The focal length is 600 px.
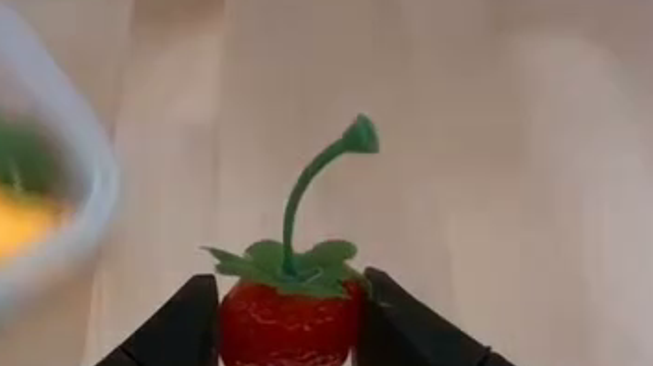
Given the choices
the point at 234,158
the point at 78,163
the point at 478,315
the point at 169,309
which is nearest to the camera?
the point at 169,309

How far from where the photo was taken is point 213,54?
291 millimetres

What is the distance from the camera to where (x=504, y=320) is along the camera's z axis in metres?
0.238

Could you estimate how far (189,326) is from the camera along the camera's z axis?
78 millimetres

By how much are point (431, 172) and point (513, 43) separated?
0.309ft

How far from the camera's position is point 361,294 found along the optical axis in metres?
0.096

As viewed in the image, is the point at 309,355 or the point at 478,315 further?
the point at 478,315

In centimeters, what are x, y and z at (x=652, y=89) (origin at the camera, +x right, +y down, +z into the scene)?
(15.2, -4.4, 31.3)

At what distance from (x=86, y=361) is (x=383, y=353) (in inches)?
6.26

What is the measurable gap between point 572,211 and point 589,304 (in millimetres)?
41

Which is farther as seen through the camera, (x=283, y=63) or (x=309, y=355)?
(x=283, y=63)

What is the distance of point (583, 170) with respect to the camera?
0.281 meters

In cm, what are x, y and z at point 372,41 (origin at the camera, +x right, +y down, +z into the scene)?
(2.1, -7.1, 30.8)

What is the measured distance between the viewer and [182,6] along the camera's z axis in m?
0.306

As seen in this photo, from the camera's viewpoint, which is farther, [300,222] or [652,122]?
[652,122]

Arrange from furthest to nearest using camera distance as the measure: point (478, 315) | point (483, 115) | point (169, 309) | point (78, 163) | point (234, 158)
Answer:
point (483, 115) > point (234, 158) > point (478, 315) > point (78, 163) > point (169, 309)

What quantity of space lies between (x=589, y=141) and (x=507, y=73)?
4.9 cm

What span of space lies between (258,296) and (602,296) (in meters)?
0.202

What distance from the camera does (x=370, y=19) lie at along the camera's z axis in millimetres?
316

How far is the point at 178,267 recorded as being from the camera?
23.0cm

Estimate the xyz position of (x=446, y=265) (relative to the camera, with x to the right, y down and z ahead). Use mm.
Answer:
(46, 33, 247)

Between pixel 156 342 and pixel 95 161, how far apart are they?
0.148 metres

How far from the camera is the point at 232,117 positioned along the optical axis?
272 millimetres
